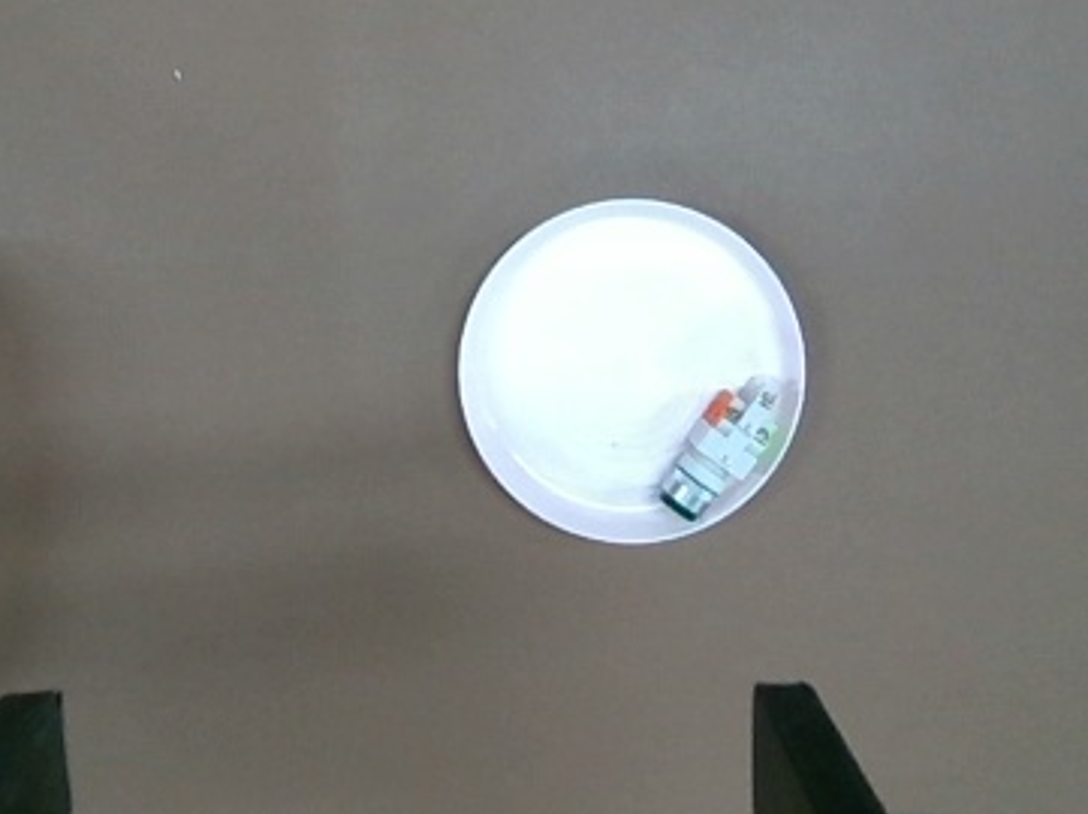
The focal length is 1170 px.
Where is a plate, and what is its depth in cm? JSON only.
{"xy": [622, 312], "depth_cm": 63.6}
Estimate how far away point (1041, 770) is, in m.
0.636
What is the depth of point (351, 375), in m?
0.649
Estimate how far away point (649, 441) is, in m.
0.638
